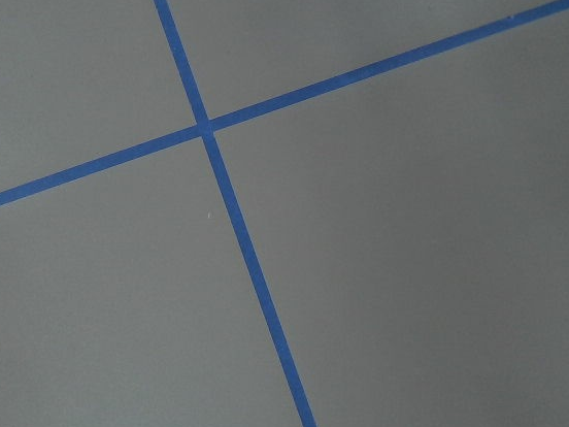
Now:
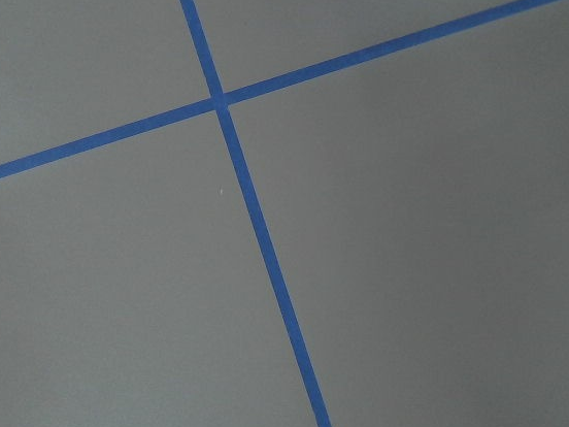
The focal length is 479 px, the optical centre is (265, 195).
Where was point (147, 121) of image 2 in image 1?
[136, 148]
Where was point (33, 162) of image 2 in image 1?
[25, 191]
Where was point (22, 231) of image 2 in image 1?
[15, 259]
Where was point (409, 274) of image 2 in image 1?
[394, 290]
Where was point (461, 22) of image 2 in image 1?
[436, 45]
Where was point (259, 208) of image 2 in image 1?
[246, 230]
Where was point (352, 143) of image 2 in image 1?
[334, 165]
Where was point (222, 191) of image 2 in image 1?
[209, 214]
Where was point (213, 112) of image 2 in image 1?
[199, 139]
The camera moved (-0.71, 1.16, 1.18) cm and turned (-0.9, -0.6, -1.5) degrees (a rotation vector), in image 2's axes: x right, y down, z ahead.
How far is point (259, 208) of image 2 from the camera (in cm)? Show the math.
Same point in image 1: (246, 230)
Lens distortion: small
Corrected for the turn = (246, 230) rotated by (0.9, 0.6, 1.5) degrees = (250, 222)
Parallax in y = 222 - 208 = 14 px
Pixels from centre = 222 - 195 = 27 px
Depth = (focal length * move down - pixels from centre * move ahead) / parallax = (479 * 1.16 - 27 * 1.18) / 14 = (555.64 - 31.86) / 14 = 523.78 / 14 = 37.4 cm
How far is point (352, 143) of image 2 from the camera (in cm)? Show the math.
Same point in image 1: (334, 165)
Lens distortion: small
Corrected for the turn = (334, 165) rotated by (0.9, 0.6, 1.5) degrees = (340, 159)
Parallax in y = 159 - 143 = 16 px
Pixels from centre = 159 - 195 = -36 px
Depth = (focal length * move down - pixels from centre * move ahead) / parallax = (479 * 1.16 - (-36) * 1.18) / 16 = (555.64 - (-42.48)) / 16 = 598.12 / 16 = 37.4 cm
